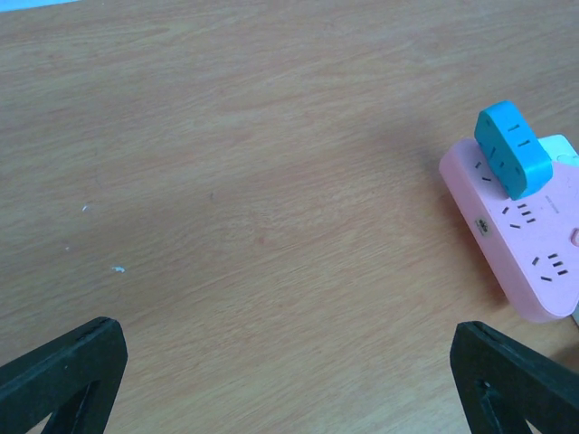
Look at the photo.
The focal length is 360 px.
fingertips to the blue block located at 517,158 under 40 centimeters? True or false?

true

From the wrist camera, does the socket located at 526,235 show up left or right of the gripper?

right

gripper pushed 7 centimeters where it points... still short of the socket located at 526,235? True or false?

true

